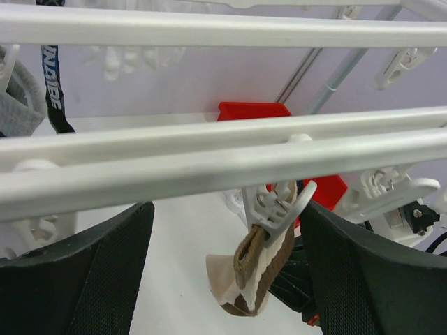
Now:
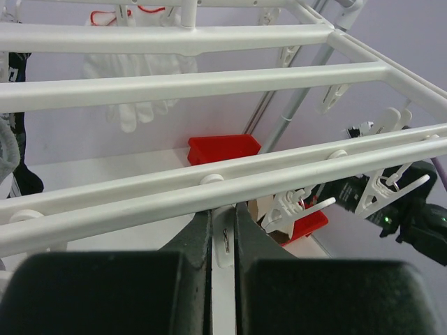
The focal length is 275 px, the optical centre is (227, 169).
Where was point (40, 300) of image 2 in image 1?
on the gripper
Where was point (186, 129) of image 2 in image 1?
[217, 93]
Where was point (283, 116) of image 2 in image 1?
[327, 85]
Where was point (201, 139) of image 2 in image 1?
[232, 104]
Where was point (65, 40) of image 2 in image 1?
out of view
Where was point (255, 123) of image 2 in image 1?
[289, 93]
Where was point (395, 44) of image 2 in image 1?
out of view
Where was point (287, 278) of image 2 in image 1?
on the gripper
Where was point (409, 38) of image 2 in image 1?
out of view
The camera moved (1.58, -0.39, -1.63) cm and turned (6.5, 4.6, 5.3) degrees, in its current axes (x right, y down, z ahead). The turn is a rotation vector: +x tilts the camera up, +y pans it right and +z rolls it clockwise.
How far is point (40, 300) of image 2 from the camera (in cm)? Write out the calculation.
In image 1: it moves with the camera, so can't triangulate
Estimated depth ≈ 3.2 cm
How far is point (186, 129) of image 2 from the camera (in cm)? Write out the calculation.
In image 1: (217, 93)
Lens distortion: small
Corrected for the turn = (217, 93) rotated by (-6.5, -4.6, -5.3) degrees = (190, 127)
Shift in x = 190 - 186 = 4 px, too small to triangulate
Estimated depth ≈ 89.9 cm
